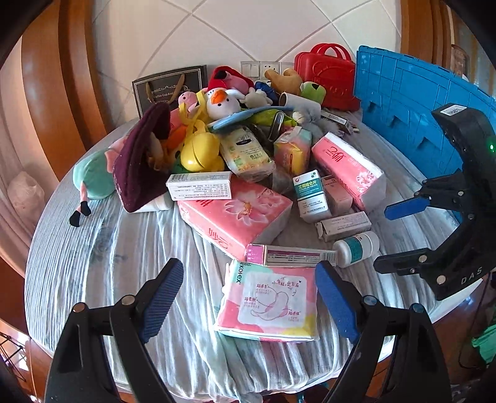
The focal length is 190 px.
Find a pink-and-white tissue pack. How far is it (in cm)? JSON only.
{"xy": [255, 216], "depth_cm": 19.7}
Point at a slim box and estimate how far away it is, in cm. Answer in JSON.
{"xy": [341, 227], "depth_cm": 22.9}
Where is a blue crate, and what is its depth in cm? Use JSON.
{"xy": [398, 118], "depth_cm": 34.1}
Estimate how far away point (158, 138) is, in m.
0.258
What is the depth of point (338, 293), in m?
0.079
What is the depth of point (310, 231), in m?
0.246
